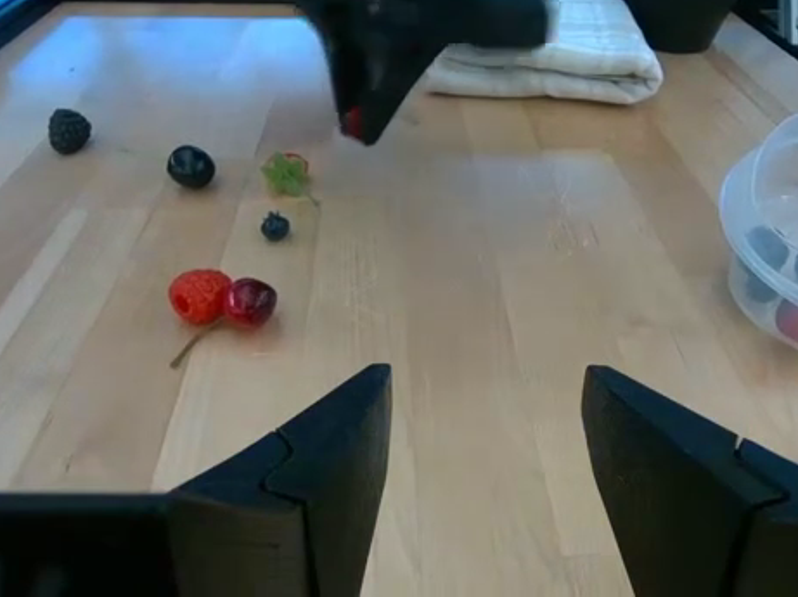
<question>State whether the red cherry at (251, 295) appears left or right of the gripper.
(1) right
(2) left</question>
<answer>2</answer>
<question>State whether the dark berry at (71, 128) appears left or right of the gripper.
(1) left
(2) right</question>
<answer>1</answer>
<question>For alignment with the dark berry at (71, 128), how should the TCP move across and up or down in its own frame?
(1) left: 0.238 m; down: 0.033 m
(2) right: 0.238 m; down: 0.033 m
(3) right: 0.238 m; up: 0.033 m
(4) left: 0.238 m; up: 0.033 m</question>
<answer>4</answer>
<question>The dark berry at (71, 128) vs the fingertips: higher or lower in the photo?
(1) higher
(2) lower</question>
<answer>1</answer>
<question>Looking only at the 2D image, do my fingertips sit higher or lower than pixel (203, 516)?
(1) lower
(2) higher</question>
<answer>2</answer>
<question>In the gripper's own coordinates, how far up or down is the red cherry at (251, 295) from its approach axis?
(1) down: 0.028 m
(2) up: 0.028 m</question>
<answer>1</answer>
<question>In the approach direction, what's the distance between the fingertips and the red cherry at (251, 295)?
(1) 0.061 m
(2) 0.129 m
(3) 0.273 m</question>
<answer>2</answer>
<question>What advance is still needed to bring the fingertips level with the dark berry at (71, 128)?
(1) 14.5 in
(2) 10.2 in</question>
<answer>2</answer>
